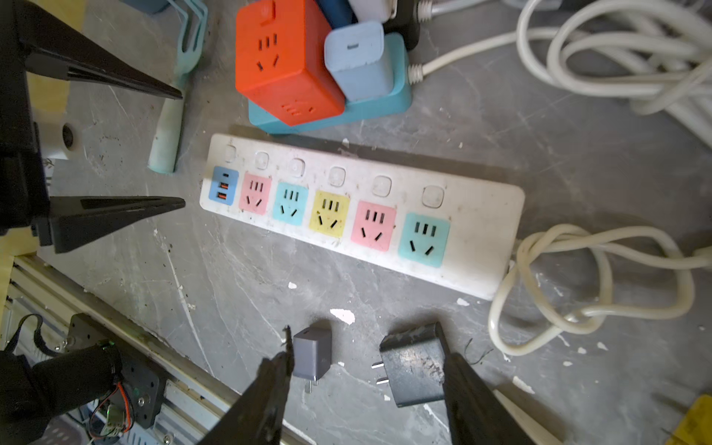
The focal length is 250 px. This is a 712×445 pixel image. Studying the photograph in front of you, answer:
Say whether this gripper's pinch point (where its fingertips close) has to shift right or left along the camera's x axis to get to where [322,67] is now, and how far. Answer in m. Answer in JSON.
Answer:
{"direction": "left", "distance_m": 0.029}

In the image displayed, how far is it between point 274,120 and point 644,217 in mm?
302

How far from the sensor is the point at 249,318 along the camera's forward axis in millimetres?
280

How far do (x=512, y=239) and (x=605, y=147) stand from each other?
9.6 centimetres

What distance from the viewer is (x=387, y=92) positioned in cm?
20.1

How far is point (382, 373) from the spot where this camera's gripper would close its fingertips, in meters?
0.156

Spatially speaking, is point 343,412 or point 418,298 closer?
point 418,298

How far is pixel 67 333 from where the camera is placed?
0.387m

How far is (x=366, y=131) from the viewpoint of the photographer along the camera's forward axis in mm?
242

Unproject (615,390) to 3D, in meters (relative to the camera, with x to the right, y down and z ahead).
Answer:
(0.178, 0.109, 0.175)

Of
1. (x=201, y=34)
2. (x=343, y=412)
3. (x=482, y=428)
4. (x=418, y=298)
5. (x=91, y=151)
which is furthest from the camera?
(x=91, y=151)

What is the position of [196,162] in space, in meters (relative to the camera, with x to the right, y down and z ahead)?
(-0.208, -0.072, 0.314)

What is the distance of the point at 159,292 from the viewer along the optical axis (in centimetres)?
32.9

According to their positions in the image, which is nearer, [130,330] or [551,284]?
[551,284]

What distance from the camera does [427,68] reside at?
8.50 inches

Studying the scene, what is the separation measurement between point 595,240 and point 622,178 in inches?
1.94

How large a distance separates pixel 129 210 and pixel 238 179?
96 mm

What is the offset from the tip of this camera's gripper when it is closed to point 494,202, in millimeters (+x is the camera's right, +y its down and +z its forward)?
(93, -65, 80)

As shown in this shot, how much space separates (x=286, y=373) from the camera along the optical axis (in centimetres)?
9.6

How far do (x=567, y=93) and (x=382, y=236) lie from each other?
173 millimetres

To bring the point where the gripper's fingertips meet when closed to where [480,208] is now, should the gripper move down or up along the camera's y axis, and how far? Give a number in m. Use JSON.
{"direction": "up", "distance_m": 0.061}

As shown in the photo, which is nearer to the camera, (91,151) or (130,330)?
(130,330)

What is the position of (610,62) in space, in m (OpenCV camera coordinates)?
(0.180, -0.109, 0.181)

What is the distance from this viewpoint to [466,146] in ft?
0.694

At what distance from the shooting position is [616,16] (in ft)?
0.559

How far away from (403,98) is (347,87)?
5.0cm

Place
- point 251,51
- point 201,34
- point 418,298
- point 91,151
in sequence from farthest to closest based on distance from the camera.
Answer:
point 91,151, point 201,34, point 418,298, point 251,51
